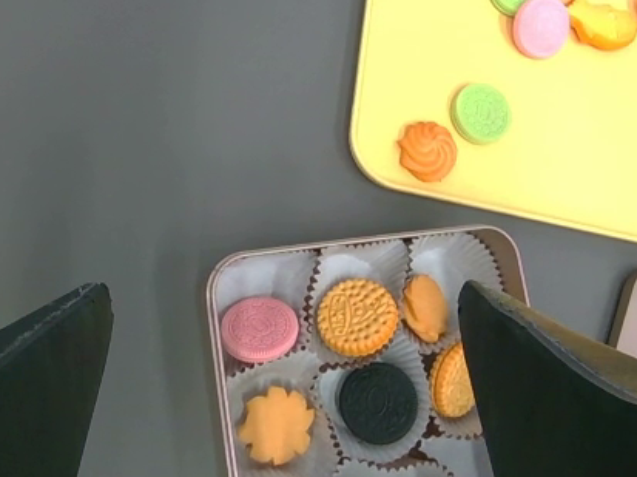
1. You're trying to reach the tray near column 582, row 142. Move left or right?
right
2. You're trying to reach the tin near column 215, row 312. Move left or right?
left
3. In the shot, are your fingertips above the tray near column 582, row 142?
no
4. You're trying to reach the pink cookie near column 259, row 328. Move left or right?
left
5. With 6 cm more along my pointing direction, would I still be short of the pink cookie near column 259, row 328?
yes
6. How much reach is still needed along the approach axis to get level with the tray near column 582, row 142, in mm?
around 251 mm
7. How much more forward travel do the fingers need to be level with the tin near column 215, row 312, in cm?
around 9.3 cm
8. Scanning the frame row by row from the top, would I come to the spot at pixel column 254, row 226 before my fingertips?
yes
